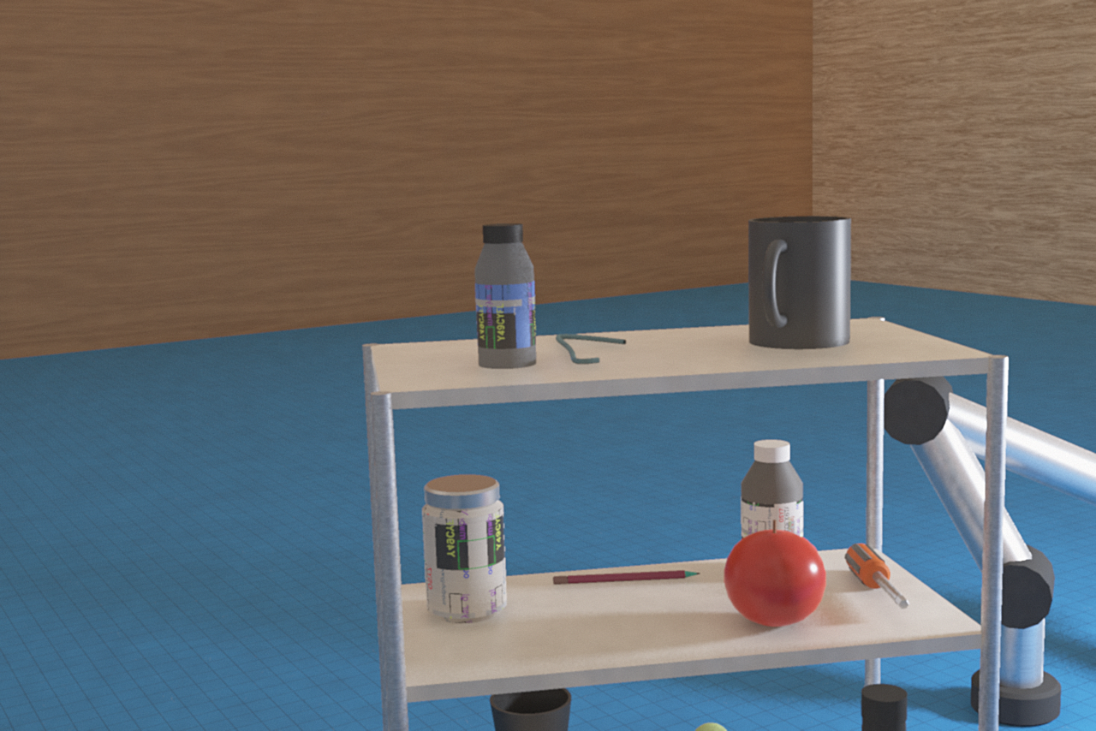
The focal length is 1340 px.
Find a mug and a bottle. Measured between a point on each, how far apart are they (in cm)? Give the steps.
Mug: pixel (799, 282), depth ≈ 103.3 cm
Bottle: pixel (505, 300), depth ≈ 98.5 cm
Offset in the image plane ≈ 22.5 cm
Depth offset = 103.3 - 98.5 = 4.8 cm
Straight-line distance = √(offset in the image plane² + depth offset²) = √(22.5² + 4.8²) = 23.0 cm
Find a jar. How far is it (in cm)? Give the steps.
Pixel: (464, 549)
Edge pixels: (461, 475), (466, 622)
Size in pixels = √((466 - 461)² + (622 - 475)²) = 147 px
Real size ≈ 11.7 cm
Distance = focal length × real size / size in pixels = 1340 × 11.7 / 147 = 106.7 cm
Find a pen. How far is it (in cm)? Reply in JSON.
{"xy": [622, 577], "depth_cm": 115.8}
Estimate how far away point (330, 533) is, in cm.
211.5
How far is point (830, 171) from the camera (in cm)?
545.9
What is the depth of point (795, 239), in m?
1.028
